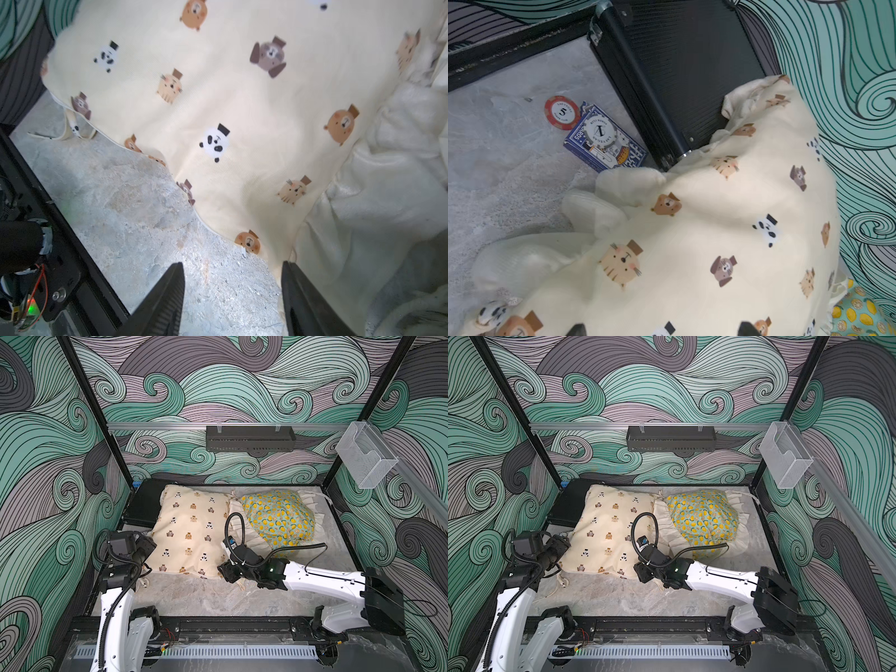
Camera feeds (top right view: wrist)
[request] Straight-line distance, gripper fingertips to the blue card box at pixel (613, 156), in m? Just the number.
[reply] 0.215
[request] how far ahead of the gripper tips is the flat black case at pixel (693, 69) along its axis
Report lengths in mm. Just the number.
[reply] 300
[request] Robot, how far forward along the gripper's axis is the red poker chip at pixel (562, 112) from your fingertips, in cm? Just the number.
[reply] 22.3
